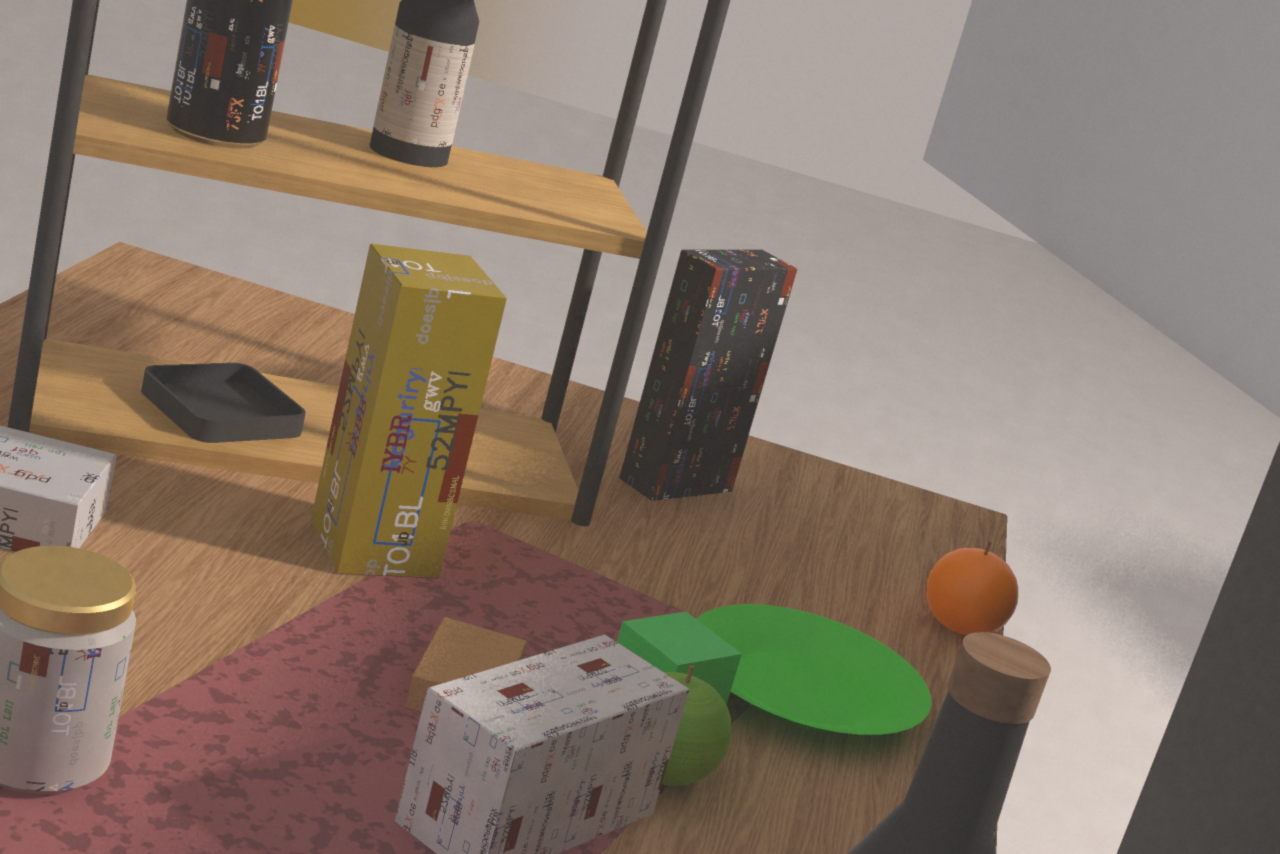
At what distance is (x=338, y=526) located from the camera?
1269 mm

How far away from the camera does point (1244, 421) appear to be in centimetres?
438.5

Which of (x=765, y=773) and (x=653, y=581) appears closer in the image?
(x=765, y=773)

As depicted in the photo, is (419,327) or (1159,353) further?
(1159,353)

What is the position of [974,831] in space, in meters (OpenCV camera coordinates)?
(0.111, 0.134, 0.668)

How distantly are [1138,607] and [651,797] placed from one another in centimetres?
228.4

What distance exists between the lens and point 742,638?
1.303 metres

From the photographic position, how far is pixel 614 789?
41.33 inches

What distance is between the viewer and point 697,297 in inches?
57.26

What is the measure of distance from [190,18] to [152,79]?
359.1cm

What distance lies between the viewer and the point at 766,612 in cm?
132.9

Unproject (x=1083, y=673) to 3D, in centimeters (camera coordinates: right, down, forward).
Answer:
(64.6, 35.9, 293.1)

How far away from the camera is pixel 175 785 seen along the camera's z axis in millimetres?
1005

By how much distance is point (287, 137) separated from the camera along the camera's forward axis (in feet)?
4.513

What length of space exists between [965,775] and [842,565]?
823 millimetres

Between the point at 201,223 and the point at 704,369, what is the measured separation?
2.534 metres

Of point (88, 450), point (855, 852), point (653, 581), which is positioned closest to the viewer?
point (855, 852)

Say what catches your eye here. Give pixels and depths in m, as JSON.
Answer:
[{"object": "jar", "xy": [61, 665], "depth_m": 0.938}, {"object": "plate", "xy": [819, 671], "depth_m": 1.299}]
